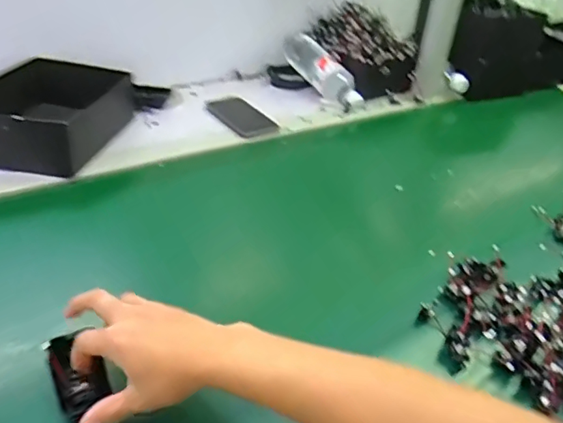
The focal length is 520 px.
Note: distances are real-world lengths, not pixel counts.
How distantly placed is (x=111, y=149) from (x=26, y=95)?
17.0cm

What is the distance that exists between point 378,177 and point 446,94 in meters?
0.25

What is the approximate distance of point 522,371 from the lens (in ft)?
1.67

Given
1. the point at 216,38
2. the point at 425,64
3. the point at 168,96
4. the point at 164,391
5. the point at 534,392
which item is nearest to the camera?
the point at 164,391

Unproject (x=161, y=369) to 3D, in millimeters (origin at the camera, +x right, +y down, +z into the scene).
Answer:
(-87, 115, 376)

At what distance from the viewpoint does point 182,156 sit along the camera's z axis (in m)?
0.83

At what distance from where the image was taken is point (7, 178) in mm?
735

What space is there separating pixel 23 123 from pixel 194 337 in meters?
0.48

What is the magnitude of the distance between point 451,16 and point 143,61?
28.73 inches

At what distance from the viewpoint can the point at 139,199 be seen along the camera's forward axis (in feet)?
2.75

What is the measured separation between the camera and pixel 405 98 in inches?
42.68

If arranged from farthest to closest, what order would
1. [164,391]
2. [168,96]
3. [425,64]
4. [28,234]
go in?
1. [425,64]
2. [168,96]
3. [28,234]
4. [164,391]

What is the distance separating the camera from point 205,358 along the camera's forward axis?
37.8 cm

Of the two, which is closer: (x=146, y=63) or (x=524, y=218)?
(x=524, y=218)

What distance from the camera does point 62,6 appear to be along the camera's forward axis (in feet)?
3.97

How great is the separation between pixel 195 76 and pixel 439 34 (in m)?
0.59

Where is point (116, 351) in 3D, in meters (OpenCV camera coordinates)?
(-0.126, 0.107, 0.395)

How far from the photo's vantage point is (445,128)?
1092mm

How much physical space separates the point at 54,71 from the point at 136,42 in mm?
438

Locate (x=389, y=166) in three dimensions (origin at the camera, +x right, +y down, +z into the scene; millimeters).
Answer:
(224, -93, 1074)

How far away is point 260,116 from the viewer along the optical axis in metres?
0.95

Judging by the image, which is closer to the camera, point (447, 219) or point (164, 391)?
point (164, 391)
